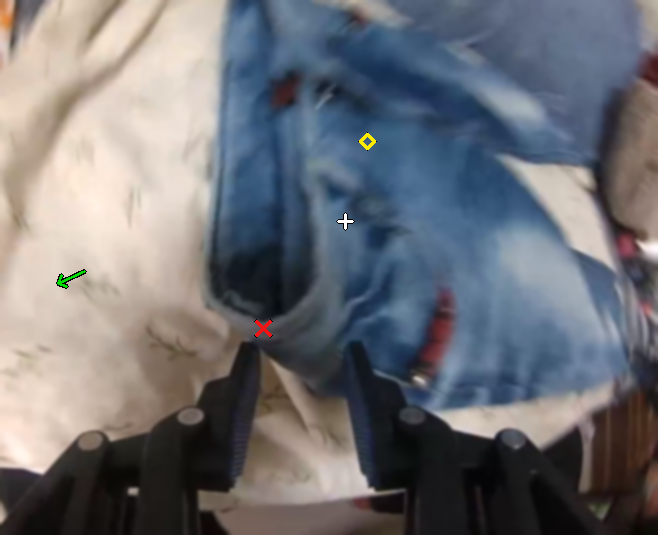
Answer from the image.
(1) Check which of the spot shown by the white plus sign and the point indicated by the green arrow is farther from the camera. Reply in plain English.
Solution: The spot shown by the white plus sign, I'd say.
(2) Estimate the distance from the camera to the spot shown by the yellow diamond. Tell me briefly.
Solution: Looks like 0.201 m.
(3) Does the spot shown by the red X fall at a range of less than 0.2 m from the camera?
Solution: yes
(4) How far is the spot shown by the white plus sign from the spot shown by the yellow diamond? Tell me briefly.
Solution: approx 0.068 m
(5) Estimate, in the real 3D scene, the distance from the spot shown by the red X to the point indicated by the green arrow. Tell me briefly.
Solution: 0.095 m
